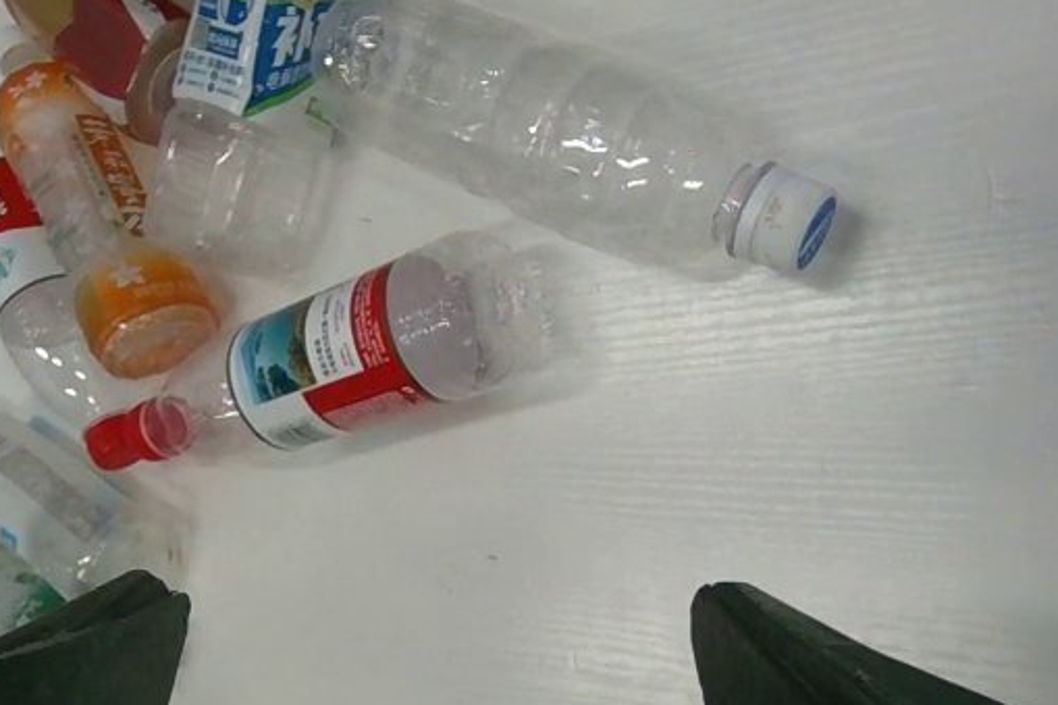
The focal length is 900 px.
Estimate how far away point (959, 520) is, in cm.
29.7
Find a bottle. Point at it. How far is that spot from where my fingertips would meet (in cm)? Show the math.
Where the fingertips would meet: pixel (434, 586), depth ≈ 14.9 cm
Bottle: pixel (512, 111), depth ≈ 36.1 cm
Forward = object depth − fingertip depth = 36.1 − 14.9 = 21.2 cm
Right of the fingertips ≈ 2.8 cm
Down from the fingertips ≈ -16.6 cm
Total distance = √(forward² + right² + down²) = √(21.2² + 2.8² + (-16.6)²) = 27.1 cm
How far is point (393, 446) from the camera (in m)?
0.425
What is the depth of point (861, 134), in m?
0.306
